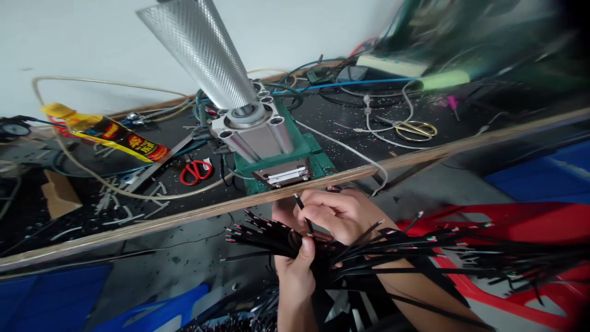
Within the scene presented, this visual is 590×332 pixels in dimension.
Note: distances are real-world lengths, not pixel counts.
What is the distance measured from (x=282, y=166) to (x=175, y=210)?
280 millimetres

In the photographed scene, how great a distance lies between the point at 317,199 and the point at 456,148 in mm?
324

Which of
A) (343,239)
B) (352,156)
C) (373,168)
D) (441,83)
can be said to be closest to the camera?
(343,239)

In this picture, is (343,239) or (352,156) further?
(352,156)

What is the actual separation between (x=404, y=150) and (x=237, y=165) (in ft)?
1.093

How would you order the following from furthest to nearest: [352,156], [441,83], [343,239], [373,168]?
1. [441,83]
2. [352,156]
3. [373,168]
4. [343,239]

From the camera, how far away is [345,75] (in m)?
0.491

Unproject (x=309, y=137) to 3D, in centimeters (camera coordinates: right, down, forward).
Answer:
(4.0, -8.7, 34.4)

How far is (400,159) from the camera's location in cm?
27.5

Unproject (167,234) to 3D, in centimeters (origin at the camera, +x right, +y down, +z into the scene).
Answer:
(-90.9, 66.6, 104.4)

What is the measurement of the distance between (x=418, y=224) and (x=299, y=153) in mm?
829

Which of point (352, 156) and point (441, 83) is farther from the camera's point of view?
point (441, 83)

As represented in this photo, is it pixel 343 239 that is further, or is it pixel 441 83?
pixel 441 83

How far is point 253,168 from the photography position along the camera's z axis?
0.503ft

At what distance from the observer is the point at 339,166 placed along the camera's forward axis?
0.307m

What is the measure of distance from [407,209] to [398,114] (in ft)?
2.700

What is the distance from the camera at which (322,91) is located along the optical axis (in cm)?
49.5

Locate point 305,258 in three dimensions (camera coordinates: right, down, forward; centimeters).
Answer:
(1.7, 16.2, 18.8)

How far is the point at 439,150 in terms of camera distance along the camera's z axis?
0.905 ft

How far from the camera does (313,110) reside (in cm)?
43.4

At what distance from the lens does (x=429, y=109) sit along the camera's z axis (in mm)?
366

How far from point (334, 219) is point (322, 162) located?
0.510ft

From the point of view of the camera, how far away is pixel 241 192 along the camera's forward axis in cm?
32.2
